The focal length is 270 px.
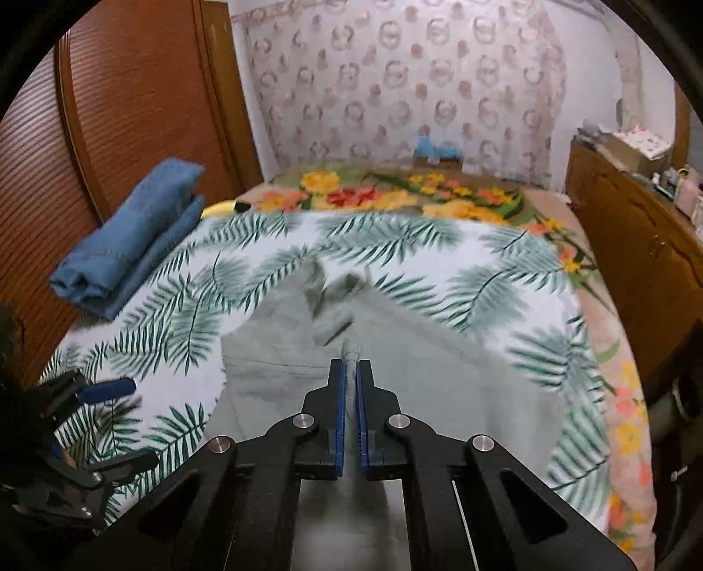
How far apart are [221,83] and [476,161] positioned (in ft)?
5.692

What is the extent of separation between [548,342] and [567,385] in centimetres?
4.1

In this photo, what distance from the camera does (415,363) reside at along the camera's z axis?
175mm

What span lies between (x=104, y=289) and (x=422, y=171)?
1.363 meters

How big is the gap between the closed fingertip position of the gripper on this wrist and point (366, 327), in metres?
0.071

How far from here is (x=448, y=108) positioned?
60.37 inches

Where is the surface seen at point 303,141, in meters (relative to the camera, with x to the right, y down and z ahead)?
(-0.349, -1.303, 1.967)

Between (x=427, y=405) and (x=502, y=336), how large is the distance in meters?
0.091

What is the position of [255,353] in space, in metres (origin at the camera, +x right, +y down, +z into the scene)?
(-0.063, 0.033, 0.184)

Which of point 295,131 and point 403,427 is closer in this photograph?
point 403,427

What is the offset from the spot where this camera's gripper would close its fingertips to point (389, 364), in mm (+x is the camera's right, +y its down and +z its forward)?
(25, 1, 45)

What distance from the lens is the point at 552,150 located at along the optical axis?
1.429 meters

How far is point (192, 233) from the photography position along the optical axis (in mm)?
405

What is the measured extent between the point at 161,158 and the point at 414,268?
1029 millimetres

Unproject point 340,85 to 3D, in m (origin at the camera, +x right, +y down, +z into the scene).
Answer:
(-0.053, -1.582, 1.591)

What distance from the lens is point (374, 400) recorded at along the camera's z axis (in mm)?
93

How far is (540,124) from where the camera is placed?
1.339m

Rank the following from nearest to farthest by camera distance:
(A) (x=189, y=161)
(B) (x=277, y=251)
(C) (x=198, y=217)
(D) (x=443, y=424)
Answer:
(D) (x=443, y=424), (B) (x=277, y=251), (C) (x=198, y=217), (A) (x=189, y=161)

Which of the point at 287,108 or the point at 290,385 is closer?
the point at 290,385

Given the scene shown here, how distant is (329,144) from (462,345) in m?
2.182

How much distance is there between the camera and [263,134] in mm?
1949

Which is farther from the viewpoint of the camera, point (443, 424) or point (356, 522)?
point (443, 424)

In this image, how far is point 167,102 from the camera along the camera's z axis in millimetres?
685

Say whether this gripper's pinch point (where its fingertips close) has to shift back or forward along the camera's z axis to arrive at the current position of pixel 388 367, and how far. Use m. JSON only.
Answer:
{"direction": "forward", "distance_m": 0.043}

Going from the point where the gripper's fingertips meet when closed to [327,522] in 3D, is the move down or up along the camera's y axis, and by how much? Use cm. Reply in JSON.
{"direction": "down", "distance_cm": 7.0}

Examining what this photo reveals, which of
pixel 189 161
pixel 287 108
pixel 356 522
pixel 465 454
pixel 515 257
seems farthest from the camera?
pixel 287 108

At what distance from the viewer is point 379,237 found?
0.314 meters
